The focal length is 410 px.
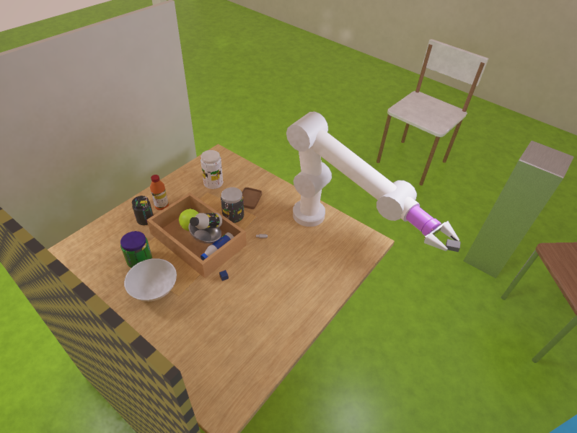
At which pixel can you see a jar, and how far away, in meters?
[135, 248], 1.348 meters

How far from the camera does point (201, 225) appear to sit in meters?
1.407

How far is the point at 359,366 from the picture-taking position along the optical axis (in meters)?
2.076

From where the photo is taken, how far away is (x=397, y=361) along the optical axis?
2103 mm

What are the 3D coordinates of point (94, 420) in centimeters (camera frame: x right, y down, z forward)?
(-86.9, 91.1, 184.9)

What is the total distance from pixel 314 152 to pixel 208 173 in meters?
0.484

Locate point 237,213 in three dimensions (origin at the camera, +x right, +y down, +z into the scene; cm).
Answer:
(-19.1, -1.2, 155.5)

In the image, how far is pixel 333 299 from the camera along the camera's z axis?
137.3 centimetres

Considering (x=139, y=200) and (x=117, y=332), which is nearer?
(x=117, y=332)

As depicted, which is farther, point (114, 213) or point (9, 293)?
point (9, 293)

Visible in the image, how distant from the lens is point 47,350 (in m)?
2.066

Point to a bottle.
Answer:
(206, 221)

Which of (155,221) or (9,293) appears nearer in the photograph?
(155,221)

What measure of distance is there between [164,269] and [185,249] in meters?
0.097

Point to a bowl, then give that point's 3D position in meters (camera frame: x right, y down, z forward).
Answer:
[150,279], at (-0.464, 0.212, 1.388)

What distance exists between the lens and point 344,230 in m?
1.593

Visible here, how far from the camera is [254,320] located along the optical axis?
1305mm

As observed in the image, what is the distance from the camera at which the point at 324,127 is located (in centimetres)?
138.0

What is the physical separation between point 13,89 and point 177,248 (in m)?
0.717

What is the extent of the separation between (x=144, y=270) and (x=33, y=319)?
1.228 m
